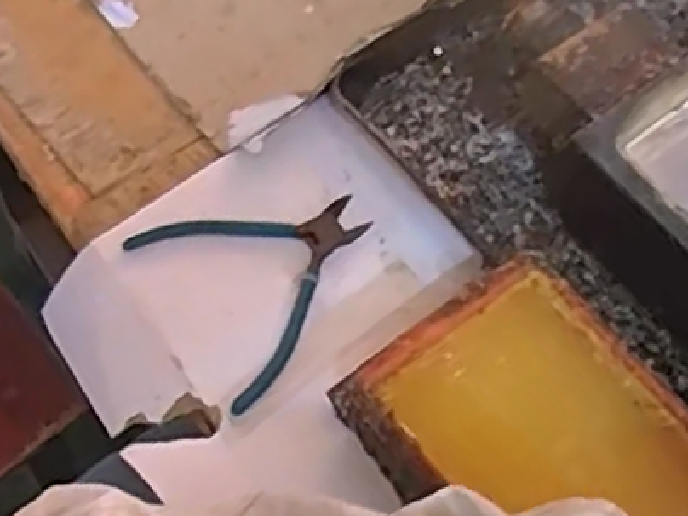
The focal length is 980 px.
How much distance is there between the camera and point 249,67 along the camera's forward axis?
2.282ft

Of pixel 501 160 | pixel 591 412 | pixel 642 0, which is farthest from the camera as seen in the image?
pixel 642 0

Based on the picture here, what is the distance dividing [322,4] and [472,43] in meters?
0.121

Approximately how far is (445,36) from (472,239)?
0.523 ft

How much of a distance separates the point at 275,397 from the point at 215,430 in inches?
1.52

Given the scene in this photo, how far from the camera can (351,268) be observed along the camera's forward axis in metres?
0.606

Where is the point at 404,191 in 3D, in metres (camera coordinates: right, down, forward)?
(0.038, -0.043, 0.636)

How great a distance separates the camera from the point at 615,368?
53.3cm

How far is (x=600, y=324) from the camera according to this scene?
539 millimetres

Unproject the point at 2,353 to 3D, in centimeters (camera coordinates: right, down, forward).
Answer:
(-24.0, 6.7, 67.6)

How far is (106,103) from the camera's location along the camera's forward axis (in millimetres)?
673

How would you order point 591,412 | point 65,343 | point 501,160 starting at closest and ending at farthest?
point 591,412
point 65,343
point 501,160

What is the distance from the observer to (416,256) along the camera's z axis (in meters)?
0.614

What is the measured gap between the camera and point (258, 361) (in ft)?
1.866

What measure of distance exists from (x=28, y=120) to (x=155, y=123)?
0.290 feet

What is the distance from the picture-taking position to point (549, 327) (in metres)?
0.543

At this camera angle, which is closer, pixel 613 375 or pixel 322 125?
pixel 613 375

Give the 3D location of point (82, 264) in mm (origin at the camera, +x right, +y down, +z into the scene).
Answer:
(-161, 4, 593)

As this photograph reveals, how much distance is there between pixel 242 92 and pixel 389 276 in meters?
0.179

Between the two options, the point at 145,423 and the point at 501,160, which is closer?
the point at 145,423

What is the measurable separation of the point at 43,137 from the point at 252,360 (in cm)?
22.5

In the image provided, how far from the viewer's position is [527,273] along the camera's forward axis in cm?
54.7
